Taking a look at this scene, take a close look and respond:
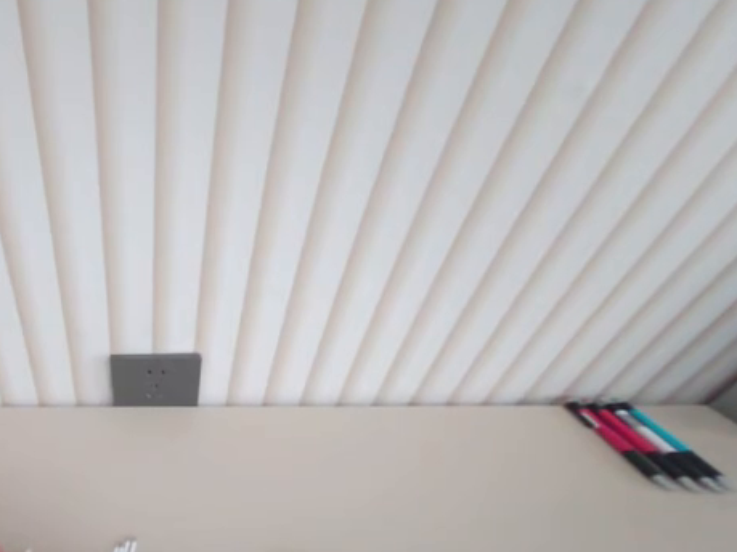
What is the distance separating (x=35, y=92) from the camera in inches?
28.65

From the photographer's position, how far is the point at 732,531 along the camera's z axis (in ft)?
1.75

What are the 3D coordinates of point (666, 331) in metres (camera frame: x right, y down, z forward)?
(0.259, 0.079, 0.641)

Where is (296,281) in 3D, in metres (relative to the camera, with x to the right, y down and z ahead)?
(-0.145, 0.012, 1.174)

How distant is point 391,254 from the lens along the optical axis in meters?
1.19

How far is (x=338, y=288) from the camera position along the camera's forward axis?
1.24 meters

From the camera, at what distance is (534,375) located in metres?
0.63

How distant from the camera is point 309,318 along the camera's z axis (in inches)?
48.68

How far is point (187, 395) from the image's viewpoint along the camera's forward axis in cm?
47.4

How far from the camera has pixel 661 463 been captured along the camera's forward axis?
58.6cm

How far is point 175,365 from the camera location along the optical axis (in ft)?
1.49

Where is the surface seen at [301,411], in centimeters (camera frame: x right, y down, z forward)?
(-5.9, 18.5, 53.7)
